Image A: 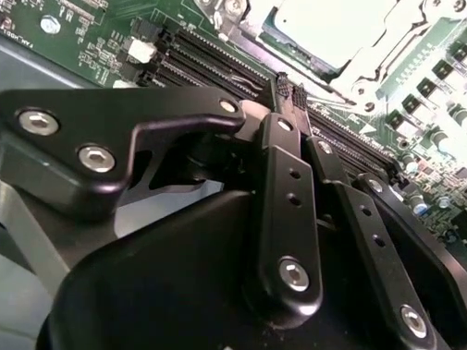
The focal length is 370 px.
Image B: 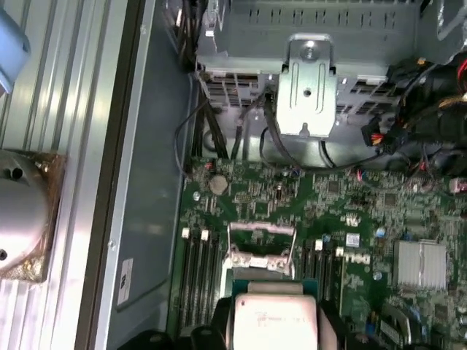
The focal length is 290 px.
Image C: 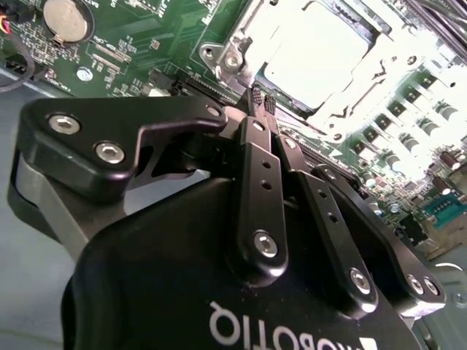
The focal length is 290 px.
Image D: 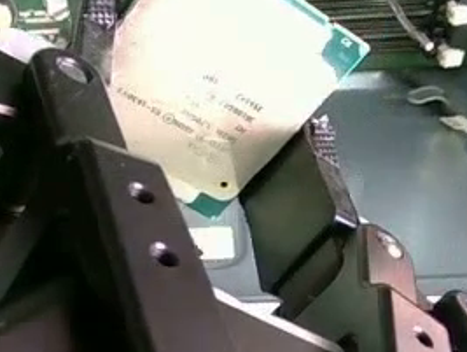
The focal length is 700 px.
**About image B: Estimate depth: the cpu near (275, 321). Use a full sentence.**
The distance from the camera to the cpu near (275, 321) is 13.7 cm.

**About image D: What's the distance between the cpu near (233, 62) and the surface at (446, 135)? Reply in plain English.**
Straight-line distance, the cpu near (233, 62) to the surface at (446, 135): 18.5 cm.

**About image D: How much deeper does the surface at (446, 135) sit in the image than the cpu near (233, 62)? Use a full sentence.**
Along the optical axis, the surface at (446, 135) lies beyond the cpu near (233, 62) by 16.1 cm.

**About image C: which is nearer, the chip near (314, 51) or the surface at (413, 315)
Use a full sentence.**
Between the chip near (314, 51) and the surface at (413, 315), the lens is nearest to the surface at (413, 315).

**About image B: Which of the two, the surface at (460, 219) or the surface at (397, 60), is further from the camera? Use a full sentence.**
Of the pair the surface at (460, 219) and the surface at (397, 60), the one farther out is the surface at (460, 219).

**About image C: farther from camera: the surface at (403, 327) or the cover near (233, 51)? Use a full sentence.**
Of the surface at (403, 327) and the cover near (233, 51), the one with the larger depth is the cover near (233, 51).

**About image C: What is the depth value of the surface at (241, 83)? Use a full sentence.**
The distance from the camera to the surface at (241, 83) is 15.8 cm.

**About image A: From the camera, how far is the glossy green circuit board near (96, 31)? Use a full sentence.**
The glossy green circuit board near (96, 31) is at a depth of 16.8 cm.

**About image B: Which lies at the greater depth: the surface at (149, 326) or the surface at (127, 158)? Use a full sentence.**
Measured from the camera, the farther of the surface at (149, 326) and the surface at (127, 158) is the surface at (149, 326).

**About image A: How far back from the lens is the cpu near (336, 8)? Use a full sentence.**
The cpu near (336, 8) is at a depth of 15.1 cm.

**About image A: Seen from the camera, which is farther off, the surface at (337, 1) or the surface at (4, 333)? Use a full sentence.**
Out of the surface at (337, 1) and the surface at (4, 333), the one further from the camera is the surface at (4, 333).

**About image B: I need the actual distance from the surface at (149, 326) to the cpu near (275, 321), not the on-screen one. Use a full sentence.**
The 3D distance between the surface at (149, 326) and the cpu near (275, 321) comes to 17.4 cm.

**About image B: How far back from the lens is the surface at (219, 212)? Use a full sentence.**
Relative to the camera, the surface at (219, 212) sits at a depth of 31.6 cm.

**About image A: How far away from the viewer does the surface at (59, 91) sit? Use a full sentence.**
The estimated depth of the surface at (59, 91) from the camera is 8.8 cm.

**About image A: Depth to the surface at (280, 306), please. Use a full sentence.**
The surface at (280, 306) sits 6.5 cm from the camera.

